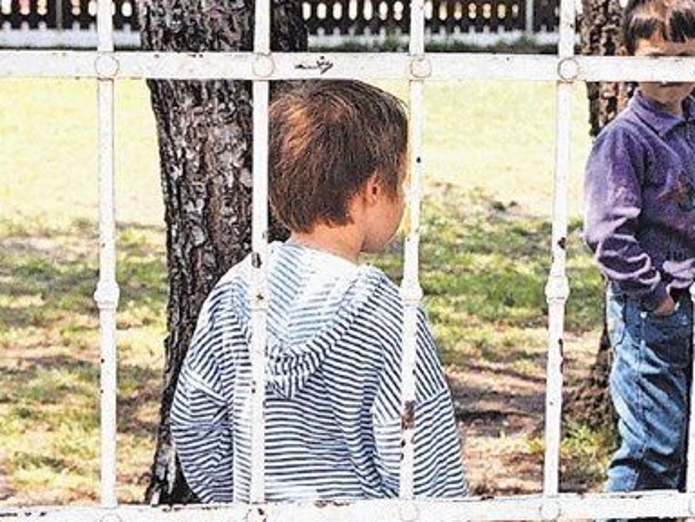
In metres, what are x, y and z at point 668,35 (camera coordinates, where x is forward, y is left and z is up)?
(4.33, -0.75, 0.53)

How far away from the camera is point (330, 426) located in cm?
300

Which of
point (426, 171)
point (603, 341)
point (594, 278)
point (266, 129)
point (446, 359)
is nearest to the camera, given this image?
point (266, 129)

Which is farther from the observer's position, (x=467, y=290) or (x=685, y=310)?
(x=467, y=290)

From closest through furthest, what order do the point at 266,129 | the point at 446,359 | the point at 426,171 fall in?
the point at 266,129, the point at 446,359, the point at 426,171

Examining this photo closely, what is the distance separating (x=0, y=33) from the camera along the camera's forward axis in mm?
17537

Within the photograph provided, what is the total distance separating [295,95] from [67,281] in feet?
19.3

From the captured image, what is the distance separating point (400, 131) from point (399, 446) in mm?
516

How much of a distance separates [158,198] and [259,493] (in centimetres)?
832

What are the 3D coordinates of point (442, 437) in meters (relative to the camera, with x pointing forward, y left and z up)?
(2.99, -0.15, -0.28)

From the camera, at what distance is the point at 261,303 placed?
278cm

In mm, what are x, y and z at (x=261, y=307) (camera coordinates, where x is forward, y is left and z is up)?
(2778, 128, -69)

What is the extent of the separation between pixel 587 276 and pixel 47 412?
132 inches

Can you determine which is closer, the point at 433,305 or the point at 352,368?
the point at 352,368

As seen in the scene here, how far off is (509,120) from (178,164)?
33.5 feet

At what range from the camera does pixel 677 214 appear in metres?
4.36

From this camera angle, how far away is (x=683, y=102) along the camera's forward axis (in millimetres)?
4551

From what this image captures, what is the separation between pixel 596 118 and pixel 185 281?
2054 mm

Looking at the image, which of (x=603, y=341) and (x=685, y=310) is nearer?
(x=685, y=310)

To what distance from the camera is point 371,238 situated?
3050mm

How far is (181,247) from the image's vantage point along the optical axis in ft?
13.7

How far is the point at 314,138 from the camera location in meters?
3.00

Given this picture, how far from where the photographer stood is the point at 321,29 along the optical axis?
17627mm
